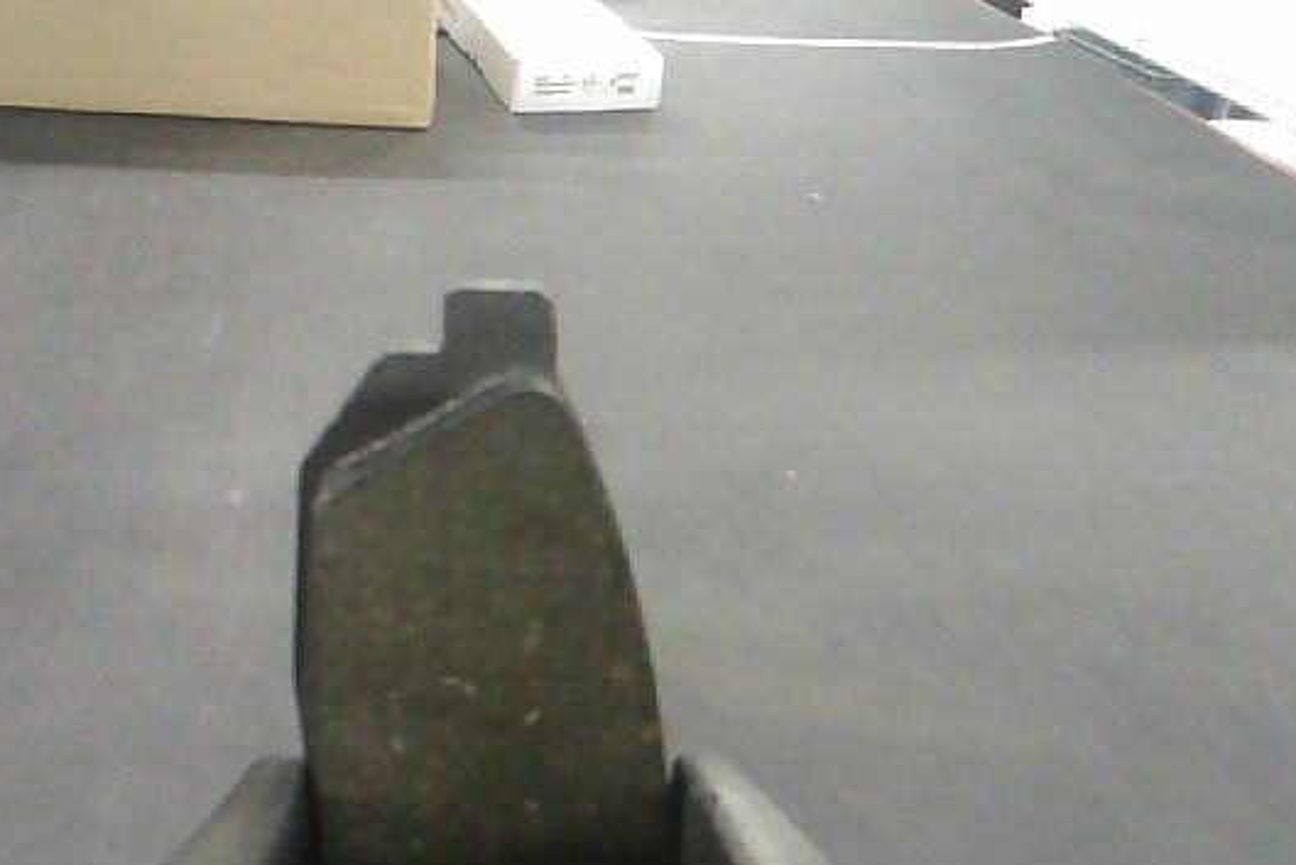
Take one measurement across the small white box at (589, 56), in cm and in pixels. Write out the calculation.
Physical size ≈ 18.1 cm
Opposite edges: (469, 56), (660, 56)
Size in pixels = 660 - 469 = 191 px
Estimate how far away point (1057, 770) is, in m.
0.445
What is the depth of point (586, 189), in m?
0.897
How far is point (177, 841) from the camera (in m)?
0.396
